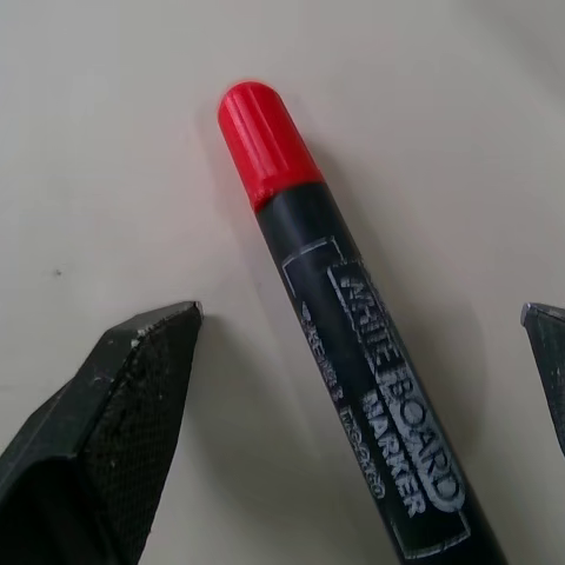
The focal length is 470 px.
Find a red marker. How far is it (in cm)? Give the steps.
Position in the image: (333, 353)
Edges: (312, 351), (389, 315)
Apparent size = √((389 - 312)² + (351 - 315)²) = 85 px
Real size ≈ 1.6 cm
Distance from the camera = focal length × real size / apparent size = 470 × 1.6 / 85 = 8.8 cm
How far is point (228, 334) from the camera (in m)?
0.101
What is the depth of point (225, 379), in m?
0.097
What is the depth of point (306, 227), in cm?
9.4
